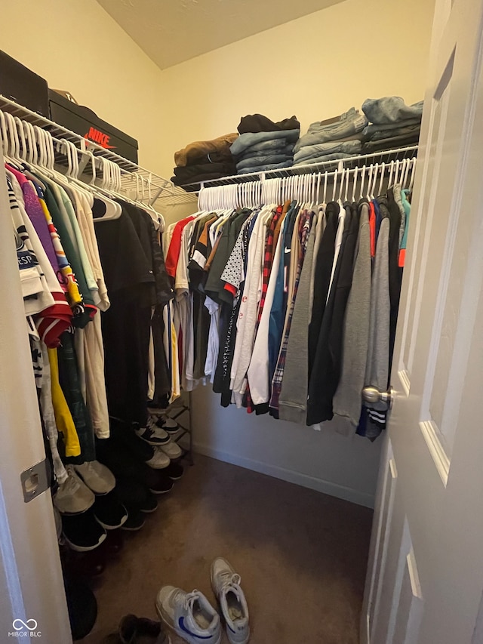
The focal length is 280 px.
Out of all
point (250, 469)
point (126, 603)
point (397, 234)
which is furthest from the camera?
point (250, 469)

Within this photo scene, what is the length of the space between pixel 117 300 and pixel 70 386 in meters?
0.32

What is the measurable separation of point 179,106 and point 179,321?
138 centimetres

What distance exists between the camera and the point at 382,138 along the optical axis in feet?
3.53

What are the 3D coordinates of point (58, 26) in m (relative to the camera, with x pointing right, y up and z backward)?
(-0.80, 1.28, -1.22)

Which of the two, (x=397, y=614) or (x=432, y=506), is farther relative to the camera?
(x=397, y=614)

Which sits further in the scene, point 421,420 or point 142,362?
point 142,362

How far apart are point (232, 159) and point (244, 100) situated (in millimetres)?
451

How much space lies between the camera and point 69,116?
41.3 inches

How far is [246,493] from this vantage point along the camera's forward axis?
65.1 inches

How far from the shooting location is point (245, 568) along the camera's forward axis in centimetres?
124

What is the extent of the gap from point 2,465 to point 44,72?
1571 mm

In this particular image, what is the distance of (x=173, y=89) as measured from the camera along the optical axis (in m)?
1.72

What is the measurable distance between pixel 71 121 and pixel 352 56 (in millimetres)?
1292

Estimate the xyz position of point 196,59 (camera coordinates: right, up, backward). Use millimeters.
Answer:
(-262, 1530, -1630)

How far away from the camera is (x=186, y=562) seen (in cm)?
126

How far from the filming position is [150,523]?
4.71 ft

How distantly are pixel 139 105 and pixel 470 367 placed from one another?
6.78 ft

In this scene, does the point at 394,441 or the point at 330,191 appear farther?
the point at 330,191

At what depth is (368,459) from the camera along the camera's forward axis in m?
1.52

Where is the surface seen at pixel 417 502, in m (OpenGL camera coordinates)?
(0.29, -0.30, -0.46)

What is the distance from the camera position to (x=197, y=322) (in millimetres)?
1336

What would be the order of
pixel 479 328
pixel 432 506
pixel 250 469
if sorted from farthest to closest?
pixel 250 469 → pixel 432 506 → pixel 479 328
